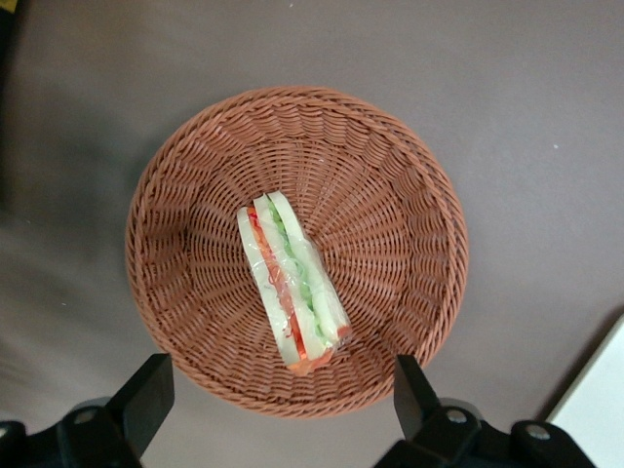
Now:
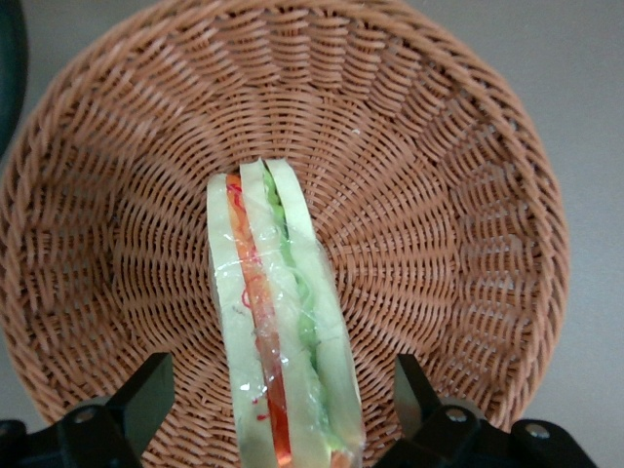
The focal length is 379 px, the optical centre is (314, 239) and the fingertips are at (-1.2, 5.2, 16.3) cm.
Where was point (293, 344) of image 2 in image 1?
[297, 298]
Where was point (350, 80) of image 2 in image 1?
[309, 130]
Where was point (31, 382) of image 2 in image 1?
[151, 327]
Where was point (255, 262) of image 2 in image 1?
[272, 259]
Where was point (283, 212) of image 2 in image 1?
[283, 225]
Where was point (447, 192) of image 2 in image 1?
[389, 186]
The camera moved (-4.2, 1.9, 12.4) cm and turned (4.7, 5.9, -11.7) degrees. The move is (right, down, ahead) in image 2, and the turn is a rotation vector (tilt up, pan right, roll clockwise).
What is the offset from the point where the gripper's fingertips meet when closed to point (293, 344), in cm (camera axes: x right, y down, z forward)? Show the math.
Match in image 1: (297, 298)
Lens distortion: small
Corrected for the turn = (297, 298) rotated by (-4.7, -5.9, 11.7) degrees = (242, 322)
Parallax in x = 242 − 293 = -51 px
Pixels from centre = 242 − 314 = -72 px
Depth = (focal length × move right − pixels from centre × move ahead) ÷ parallax = (379 × (-4.2) − (-72) × 12.4) ÷ (-51) = (-1591.8 − (-892.8)) ÷ (-51) = -699 ÷ (-51) = 13.7 cm
Right of the camera = (x − centre x) × depth ÷ focal length = (293 − 314) × 13.7 ÷ 379 = -0.8 cm
Down from the camera = (y − centre y) × depth ÷ focal length = (344 − 239) × 13.7 ÷ 379 = 3.8 cm
From the fingertips = (right, down, depth) − fingertips = (-0.8, 3.8, 13.7) − (-1.2, 5.2, 16.3) = (0.4, -1.4, -2.6) cm
Would the fingertips close on that exact spot? no
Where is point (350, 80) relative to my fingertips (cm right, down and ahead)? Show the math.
Match in image 1: (309, 130)
Lens distortion: small
Corrected for the turn = (309, 130) rotated by (-4.7, -5.9, 11.7) degrees = (289, 160)
Parallax in y = 160 − 80 = 80 px
Pixels from centre = 160 − 239 = -79 px
Depth = (focal length × move down − pixels from centre × move ahead) ÷ parallax = (379 × 1.9 − (-79) × 12.4) ÷ 80 = (720.1 − (-979.6)) ÷ 80 = 1699.7 ÷ 80 = 21.2 cm
Right of the camera = (x − centre x) × depth ÷ focal length = (350 − 314) × 21.2 ÷ 379 = 2.0 cm
Down from the camera = (y − centre y) × depth ÷ focal length = (80 − 239) × 21.2 ÷ 379 = -8.9 cm
From the fingertips = (right, down, depth) − fingertips = (2.0, -8.9, 21.2) − (-1.2, 5.2, 16.3) = (3.2, -14.1, 4.9) cm
Would the fingertips close on that exact spot? no
